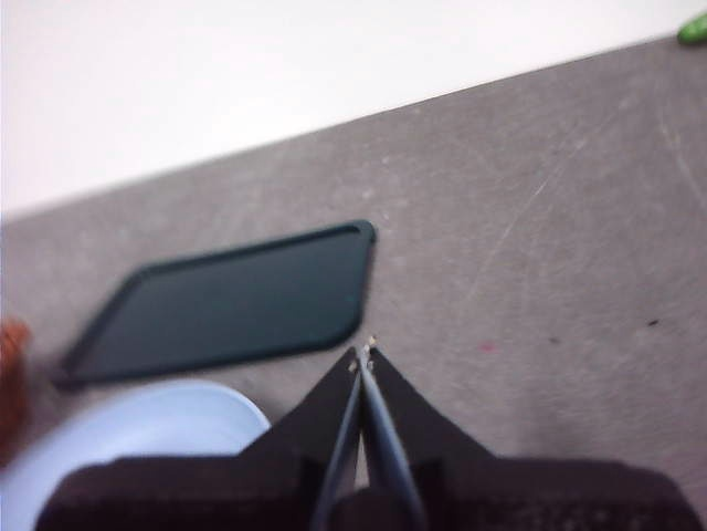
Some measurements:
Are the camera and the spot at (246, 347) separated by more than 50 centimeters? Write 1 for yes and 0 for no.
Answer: 0
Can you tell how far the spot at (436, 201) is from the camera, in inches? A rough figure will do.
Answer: 19 inches
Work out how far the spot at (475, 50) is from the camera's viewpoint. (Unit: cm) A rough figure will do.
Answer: 70 centimeters
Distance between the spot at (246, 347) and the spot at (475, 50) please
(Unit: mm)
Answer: 555 millimeters
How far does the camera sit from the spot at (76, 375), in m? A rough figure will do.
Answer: 0.40 meters
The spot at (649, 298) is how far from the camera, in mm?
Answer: 292 millimeters
